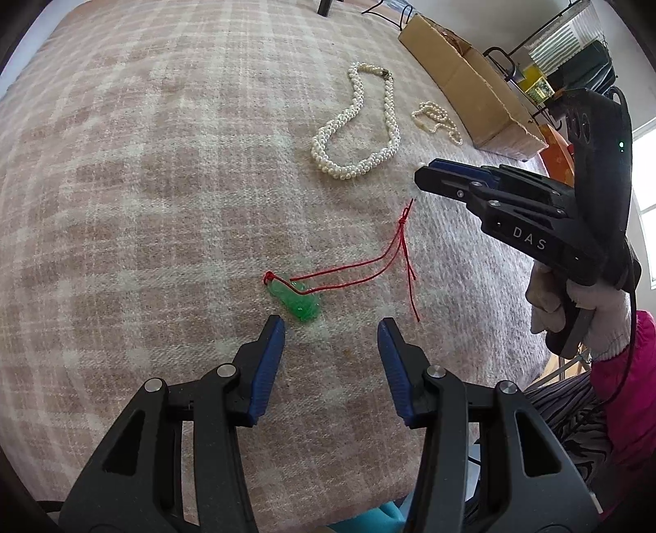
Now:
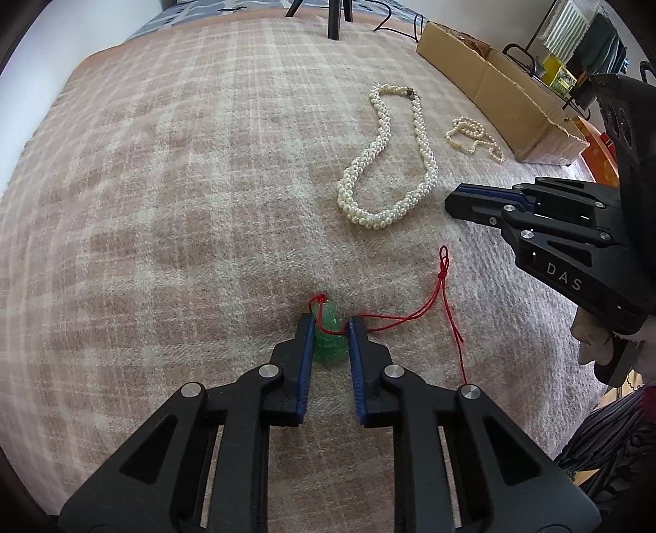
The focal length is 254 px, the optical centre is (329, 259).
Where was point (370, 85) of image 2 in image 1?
[350, 61]
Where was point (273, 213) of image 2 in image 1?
[255, 156]
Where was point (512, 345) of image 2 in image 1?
[456, 298]
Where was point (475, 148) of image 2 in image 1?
[436, 129]
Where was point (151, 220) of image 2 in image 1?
[140, 154]
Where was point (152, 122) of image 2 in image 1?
[147, 68]
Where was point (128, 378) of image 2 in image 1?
[101, 306]
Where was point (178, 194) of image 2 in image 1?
[169, 133]
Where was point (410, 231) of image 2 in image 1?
[371, 185]
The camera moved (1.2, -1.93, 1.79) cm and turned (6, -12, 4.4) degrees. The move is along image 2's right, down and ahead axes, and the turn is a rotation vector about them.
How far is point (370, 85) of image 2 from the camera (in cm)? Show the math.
In image 1: (350, 61)
Lens distortion: too large to triangulate
Estimated depth ≈ 19.8 cm
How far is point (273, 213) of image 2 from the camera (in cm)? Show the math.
In image 1: (255, 156)
Lens distortion: too large to triangulate
Estimated depth ≈ 13.2 cm
